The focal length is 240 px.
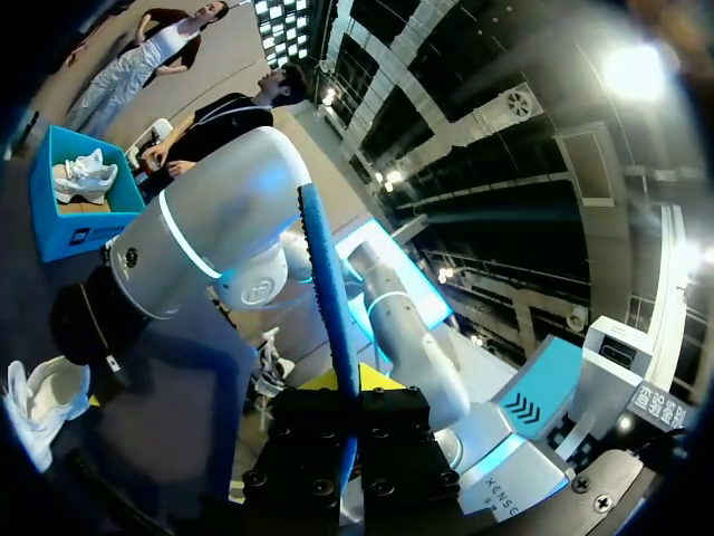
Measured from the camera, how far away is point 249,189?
15.2cm

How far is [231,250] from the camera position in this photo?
0.17 metres

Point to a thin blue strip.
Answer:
[333,303]

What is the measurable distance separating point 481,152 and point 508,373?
12.587 feet

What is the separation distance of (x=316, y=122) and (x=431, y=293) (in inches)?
288.73

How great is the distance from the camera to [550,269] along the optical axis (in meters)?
3.62

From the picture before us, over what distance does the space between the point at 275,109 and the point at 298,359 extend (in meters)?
2.71

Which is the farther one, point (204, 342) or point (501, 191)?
point (501, 191)

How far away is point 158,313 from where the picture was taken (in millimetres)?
154

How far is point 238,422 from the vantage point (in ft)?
1.75

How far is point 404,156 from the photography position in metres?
5.48

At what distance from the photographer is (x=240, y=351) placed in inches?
33.41

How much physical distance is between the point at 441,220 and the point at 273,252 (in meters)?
6.44

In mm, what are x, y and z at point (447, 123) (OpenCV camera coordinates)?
(1786, -2885, 3625)

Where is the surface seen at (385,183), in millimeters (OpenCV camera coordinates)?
(959, -2830, 7046)

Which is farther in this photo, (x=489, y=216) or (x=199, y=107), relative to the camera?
(x=489, y=216)

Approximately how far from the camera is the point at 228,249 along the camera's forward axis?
163 mm
